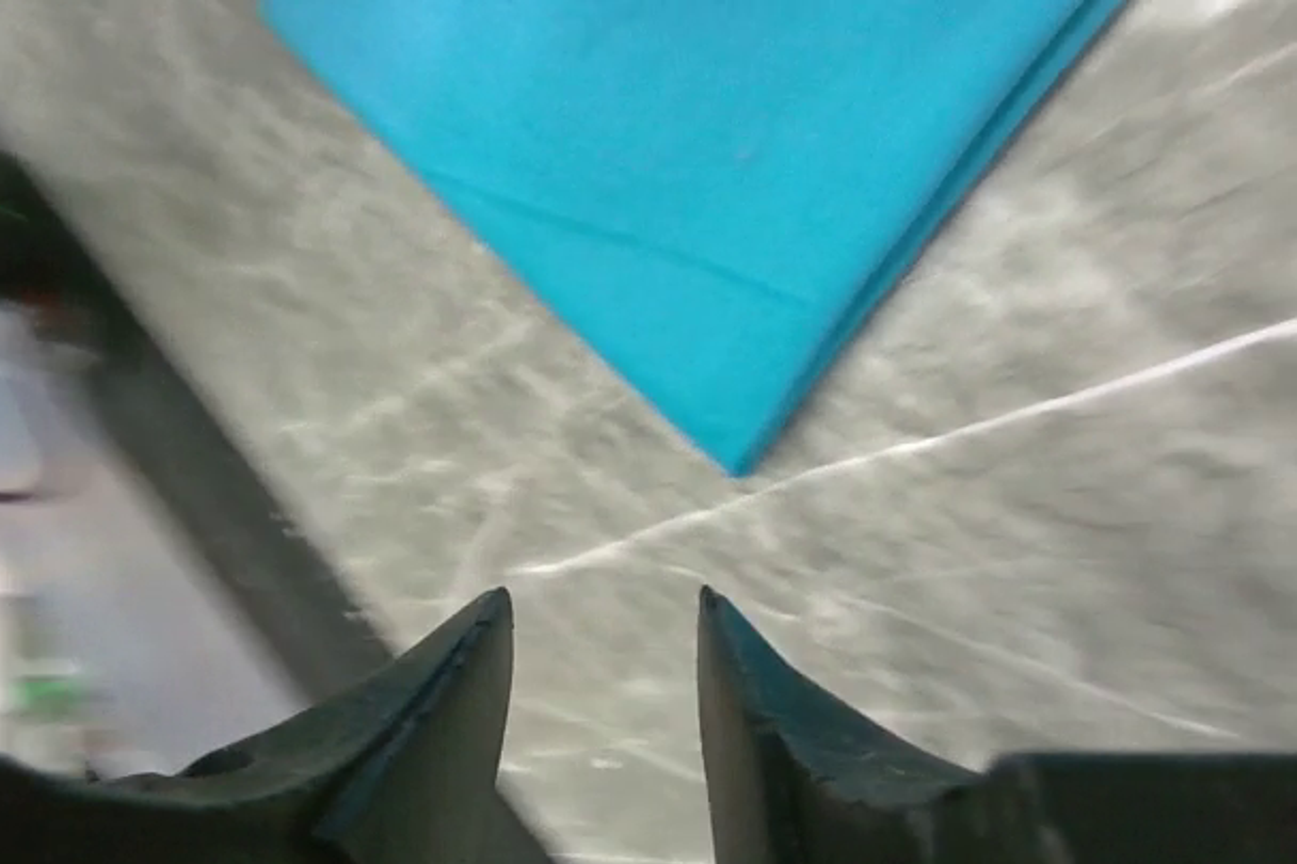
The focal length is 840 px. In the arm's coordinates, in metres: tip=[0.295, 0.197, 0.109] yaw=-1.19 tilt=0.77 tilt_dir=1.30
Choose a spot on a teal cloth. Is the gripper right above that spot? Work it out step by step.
Teal cloth: at (711, 180)
Going straight down, the gripper lands at: (842, 450)
Offset right in the image ≈ -0.035 m
Offset up in the image ≈ 0.066 m
Image right, in the arm's axes = (cos(yaw), sin(yaw)) = (cos(-1.19), sin(-1.19)) = (0.372, -0.928)
Image up, in the arm's axes = (-sin(yaw), cos(yaw)) = (0.928, 0.372)
Move = offset right × image right + offset up × image up = -0.035 × (0.372, -0.928) + 0.066 × (0.928, 0.372) = (0.048, 0.057) m
Target = tip + move = (0.295, 0.197) + (0.048, 0.057) = (0.343, 0.254) m
Length of the move = √(0.048² + 0.057²) = 0.075 m
Lined up (within 0.02 m)? 0.075 ≥ 0.02, so no
